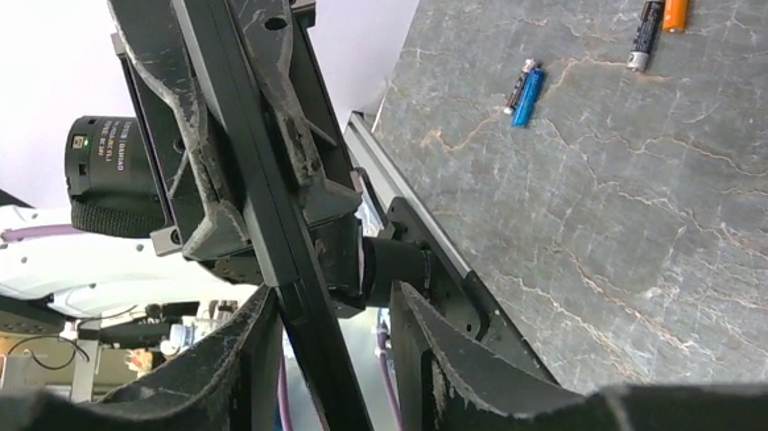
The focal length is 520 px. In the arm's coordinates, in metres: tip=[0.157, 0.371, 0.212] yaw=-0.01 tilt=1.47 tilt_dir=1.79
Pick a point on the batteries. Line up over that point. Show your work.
Batteries: pixel (524, 91)
Going straight down, the gripper lands at: (757, 344)
Gap right in the image: about -0.087 m
Gap up in the image: about 0.205 m
Image right, in the arm's axes = (cos(yaw), sin(yaw)) = (cos(-0.01), sin(-0.01)) = (1.000, -0.010)
Image up, in the arm's axes = (-sin(yaw), cos(yaw)) = (0.010, 1.000)
Move = gap right * image right + gap up * image up = -0.087 * (1.000, -0.010) + 0.205 * (0.010, 1.000) = (-0.085, 0.206) m
Target = tip + move = (0.157, 0.371) + (-0.085, 0.206) = (0.072, 0.577) m
Length of the move = sqrt((-0.085)^2 + 0.206^2) = 0.223 m
Lined up before the move (within 0.02 m)? 0.223 >= 0.02, so no
